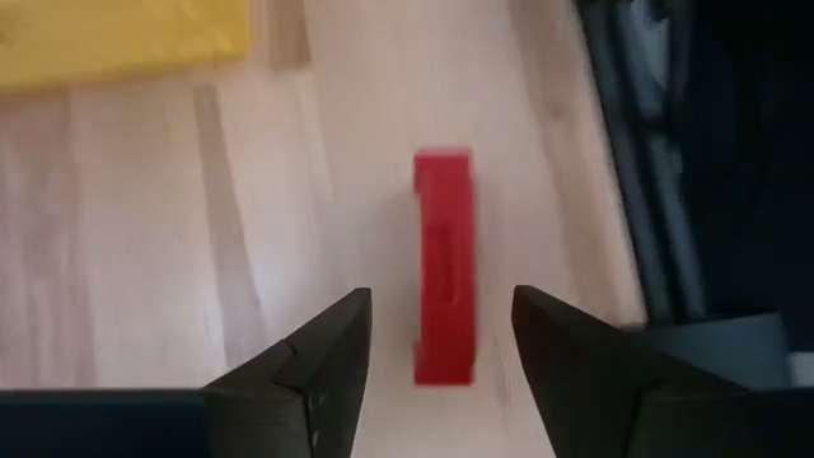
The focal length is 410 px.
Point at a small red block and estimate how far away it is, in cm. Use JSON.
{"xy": [444, 260], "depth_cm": 11.4}
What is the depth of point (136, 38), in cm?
14.1
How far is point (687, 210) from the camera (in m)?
0.15
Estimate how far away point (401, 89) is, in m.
0.16
